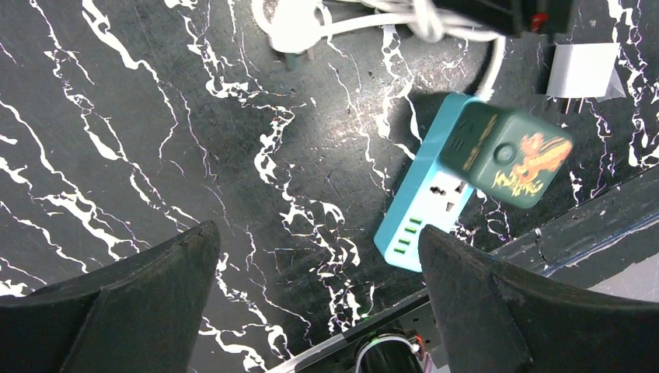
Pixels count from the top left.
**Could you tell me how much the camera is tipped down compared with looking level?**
67°

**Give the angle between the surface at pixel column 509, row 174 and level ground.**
6°

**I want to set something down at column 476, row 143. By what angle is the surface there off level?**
84°

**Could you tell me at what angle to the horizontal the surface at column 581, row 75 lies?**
9°

